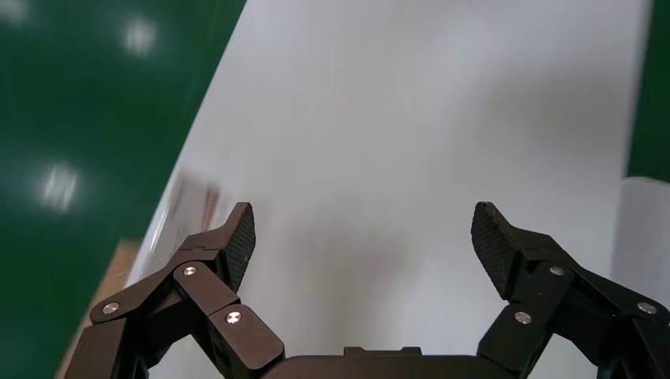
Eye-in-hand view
What's the depth of the spot at pixel 389,268 in this frame? Reply in plain English.
Estimated at 42.3 centimeters.
how far apart the spot at pixel 494,78 and the spot at pixel 552,187
Reply in plain English.
Looks like 16.3 centimeters.
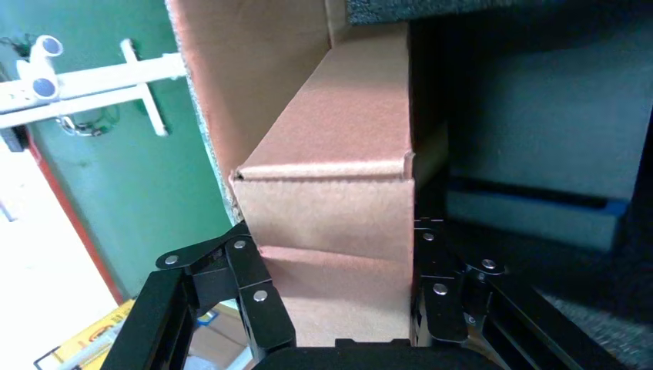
What's the depth of the spot at pixel 15,93 in this frame? Reply in plain English.
Estimated at 55.7 centimeters.
how far apart the spot at pixel 35,93 and the spot at pixel 15,93
Reply in plain English.
Looks like 3.2 centimeters.
